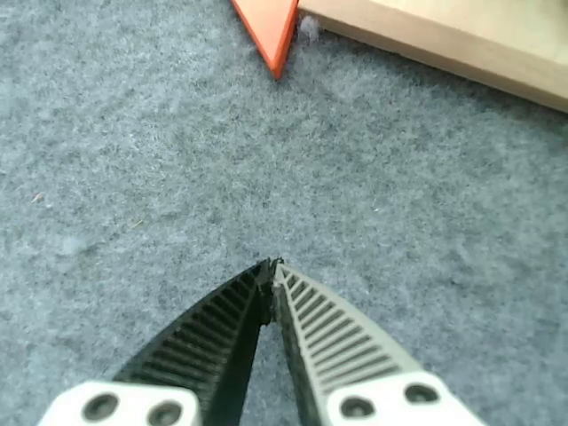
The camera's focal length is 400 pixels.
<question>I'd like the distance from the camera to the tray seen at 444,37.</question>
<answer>That's 12.9 cm.</answer>
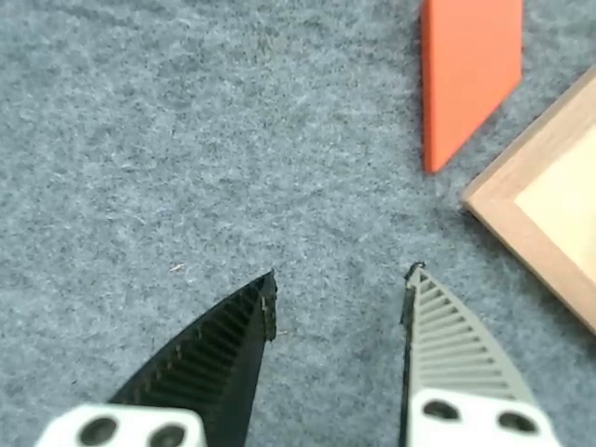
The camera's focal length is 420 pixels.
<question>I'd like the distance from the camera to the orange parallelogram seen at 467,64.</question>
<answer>That's 11.5 cm.</answer>
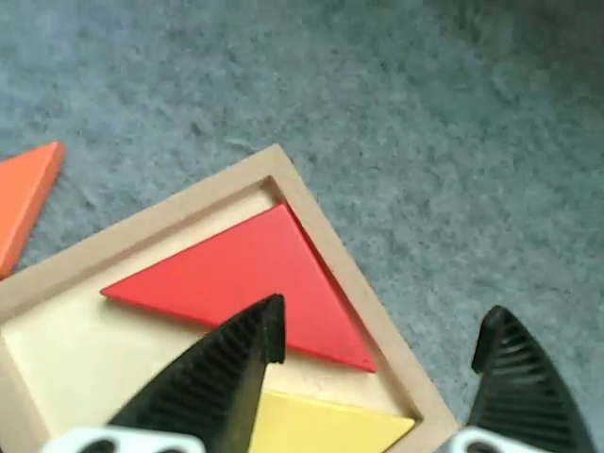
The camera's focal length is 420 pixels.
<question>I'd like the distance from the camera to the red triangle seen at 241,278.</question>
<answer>That's 14.7 cm.</answer>
